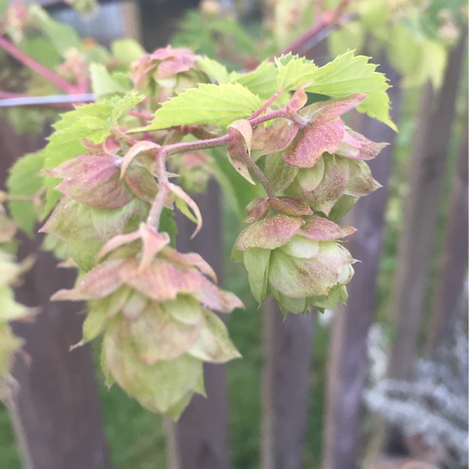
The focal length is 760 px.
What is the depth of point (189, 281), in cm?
15.0
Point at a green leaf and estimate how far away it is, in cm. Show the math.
Pixel: (207, 107)
Opposite edges: (146, 128), (257, 97)
Span in pixels = sqrt((257 - 146)**2 + (128 - 97)**2) = 115 px
True span ~ 2.6 cm
Distance = focal length * true span / span in pixels = 760 * 2.6 / 115 = 17.2 cm
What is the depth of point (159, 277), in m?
0.148
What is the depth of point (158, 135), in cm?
19.2
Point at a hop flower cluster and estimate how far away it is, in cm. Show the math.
Pixel: (307, 206)
Opposite edges: (287, 309), (324, 101)
Span in pixels = sqrt((324 - 287)**2 + (309 - 101)**2) = 211 px
True span ~ 4.7 cm
Distance = focal length * true span / span in pixels = 760 * 4.7 / 211 = 16.9 cm
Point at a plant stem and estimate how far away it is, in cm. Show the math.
Pixel: (161, 191)
Opposite edges: (155, 228), (164, 148)
Span in pixels = sqrt((164 - 155)**2 + (228 - 148)**2) = 81 px
True span ~ 1.6 cm
Distance = focal length * true span / span in pixels = 760 * 1.6 / 81 = 15.0 cm
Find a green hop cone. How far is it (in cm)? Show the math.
Pixel: (156, 321)
Opposite edges: (122, 236), (187, 401)
Span in pixels = sqrt((187 - 122)**2 + (401 - 236)**2) = 177 px
True span ~ 3.5 cm
Distance = focal length * true span / span in pixels = 760 * 3.5 / 177 = 15.0 cm
